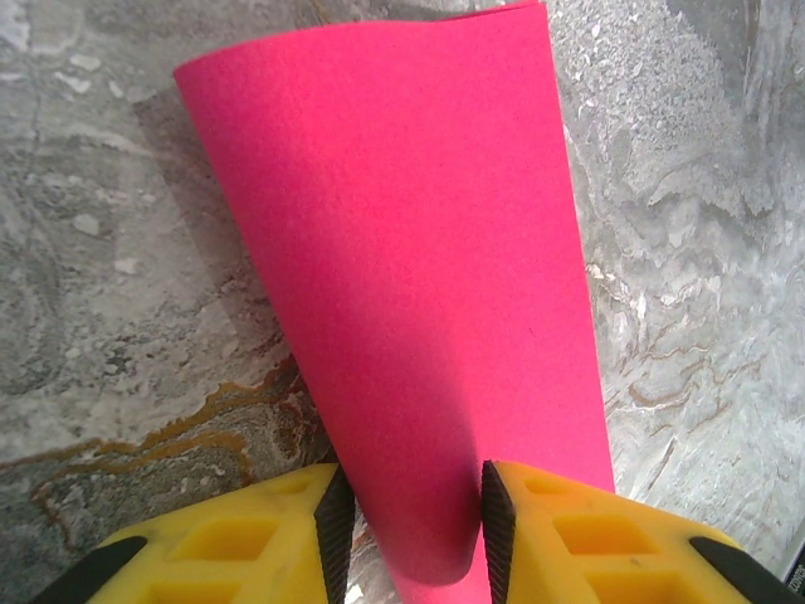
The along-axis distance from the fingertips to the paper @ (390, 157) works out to 0.3 inches.
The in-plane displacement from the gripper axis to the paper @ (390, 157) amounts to 0.2 inches left and 2.3 inches up.
